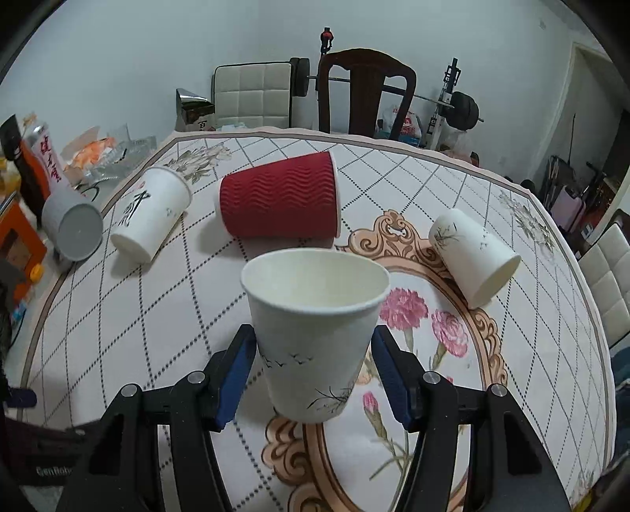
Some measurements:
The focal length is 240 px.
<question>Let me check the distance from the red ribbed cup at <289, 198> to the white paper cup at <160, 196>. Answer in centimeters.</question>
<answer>about 13.6 centimeters</answer>
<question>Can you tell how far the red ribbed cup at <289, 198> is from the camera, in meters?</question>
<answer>about 0.191 meters</answer>
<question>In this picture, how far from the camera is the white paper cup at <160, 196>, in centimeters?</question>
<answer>about 20.2 centimeters</answer>
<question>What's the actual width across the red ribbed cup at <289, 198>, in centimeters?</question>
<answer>about 6.8 centimeters</answer>
